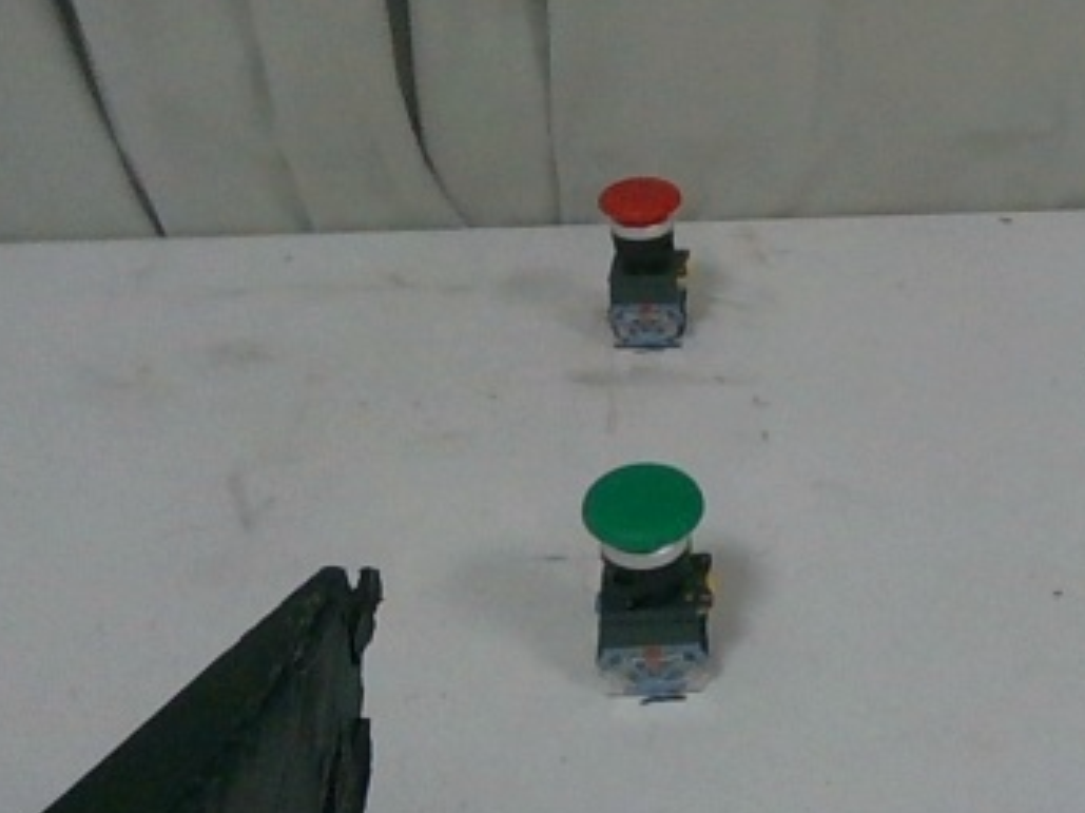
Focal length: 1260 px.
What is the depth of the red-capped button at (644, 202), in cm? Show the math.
Actual size ≈ 3.8 cm
Edges: (599, 202), (681, 202)
Size in pixels = 681 − 599 = 82 px
Depth = focal length × actual size ÷ size in pixels = 1260 × 3.8 ÷ 82 = 58.4 cm
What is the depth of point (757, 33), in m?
0.64
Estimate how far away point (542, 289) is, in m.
0.66
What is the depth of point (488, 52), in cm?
64.1
